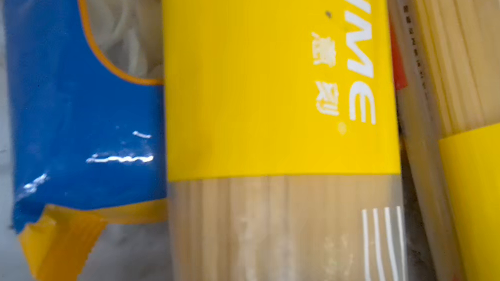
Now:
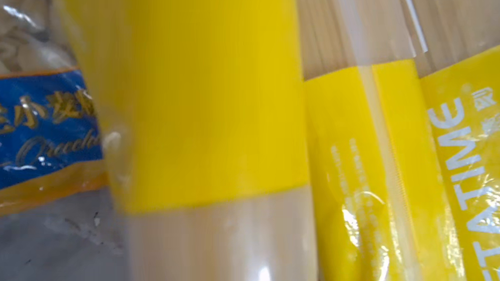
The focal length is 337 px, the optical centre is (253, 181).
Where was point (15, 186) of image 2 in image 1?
hidden
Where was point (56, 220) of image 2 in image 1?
hidden
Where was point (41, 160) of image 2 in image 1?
hidden
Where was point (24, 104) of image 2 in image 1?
hidden
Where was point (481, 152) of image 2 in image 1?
out of view
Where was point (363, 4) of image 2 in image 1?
out of view
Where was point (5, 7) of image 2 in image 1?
hidden
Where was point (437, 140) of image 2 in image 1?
out of view
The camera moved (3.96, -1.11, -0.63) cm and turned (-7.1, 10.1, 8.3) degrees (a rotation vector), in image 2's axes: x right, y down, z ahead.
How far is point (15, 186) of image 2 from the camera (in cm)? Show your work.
Same point in image 1: hidden, so can't triangulate
Depth ≈ 11.2 cm
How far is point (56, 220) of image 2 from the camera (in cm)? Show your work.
Same point in image 1: hidden, so can't triangulate
Depth ≈ 13.6 cm
